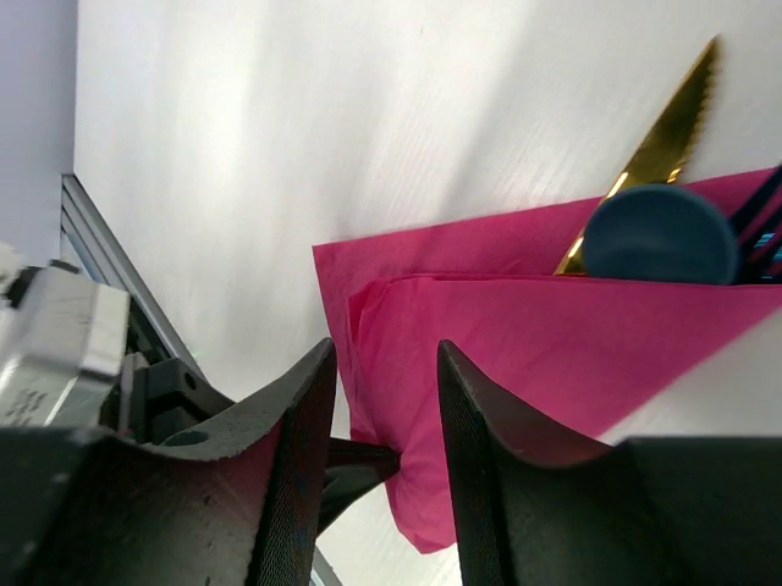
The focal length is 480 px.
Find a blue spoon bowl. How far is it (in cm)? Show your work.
Pixel: (655, 232)
Edge pixels: (659, 280), (664, 185)
Size in the image = √((664 - 659)² + (280 - 185)²) = 95 px
Physical size ≈ 2.8 cm
Depth = focal length · physical size / size in the image = 480 · 2.8 / 95 = 14.1 cm
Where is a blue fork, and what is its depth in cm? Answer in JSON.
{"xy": [761, 243], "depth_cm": 13.2}
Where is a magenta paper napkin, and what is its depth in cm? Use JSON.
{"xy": [588, 348], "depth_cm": 16.8}
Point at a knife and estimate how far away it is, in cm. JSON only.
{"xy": [657, 161], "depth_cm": 14.8}
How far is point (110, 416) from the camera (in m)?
0.170
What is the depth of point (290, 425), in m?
0.083
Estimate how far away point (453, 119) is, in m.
0.196
